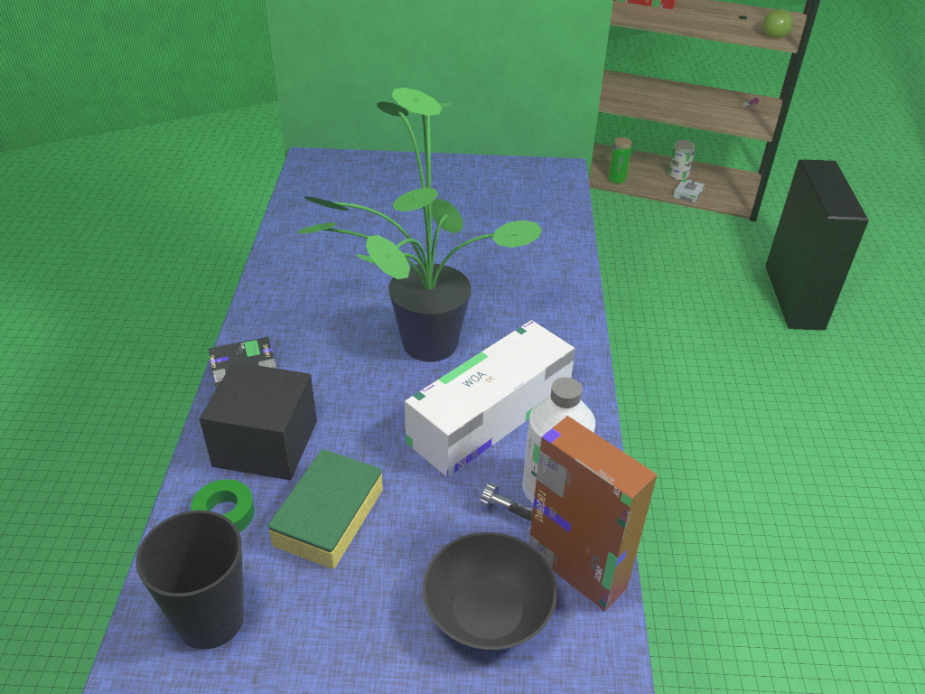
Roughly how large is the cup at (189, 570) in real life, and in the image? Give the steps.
Real size ≈ 12.5 cm
Opposite edges: (187, 512), (192, 647)
Size in pixels = √((192 − 187)² + (647 − 512)²) = 135 px
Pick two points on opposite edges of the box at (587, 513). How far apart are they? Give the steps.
Real size ≈ 10.7 cm
Opposite edges: (534, 500), (642, 528)
Size in pixels = √((642 − 534)² + (528 − 500)²) = 112 px
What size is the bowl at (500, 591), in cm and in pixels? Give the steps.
Real size ≈ 12.6 cm
Opposite edges: (423, 591), (556, 591)
Size in pixels = 556 − 423 = 133 px
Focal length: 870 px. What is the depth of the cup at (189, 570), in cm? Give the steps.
Depth = focal length × real size ÷ size in pixels = 870 × 12.5 ÷ 135 = 80.6 cm
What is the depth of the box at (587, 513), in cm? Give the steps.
Depth = focal length × real size ÷ size in pixels = 870 × 10.7 ÷ 112 = 83.1 cm
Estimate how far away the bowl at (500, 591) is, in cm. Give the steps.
Depth = focal length × real size ÷ size in pixels = 870 × 12.6 ÷ 133 = 82.4 cm
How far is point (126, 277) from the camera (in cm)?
243.0
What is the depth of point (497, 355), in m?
1.010
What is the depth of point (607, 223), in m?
2.683
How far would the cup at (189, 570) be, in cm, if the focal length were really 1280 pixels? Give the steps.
Depth = focal length × real size ÷ size in pixels = 1280 × 12.5 ÷ 135 = 118.5 cm
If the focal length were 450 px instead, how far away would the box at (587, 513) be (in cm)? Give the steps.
Depth = focal length × real size ÷ size in pixels = 450 × 10.7 ÷ 112 = 43.0 cm
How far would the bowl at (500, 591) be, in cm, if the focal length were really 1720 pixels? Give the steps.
Depth = focal length × real size ÷ size in pixels = 1720 × 12.6 ÷ 133 = 162.9 cm
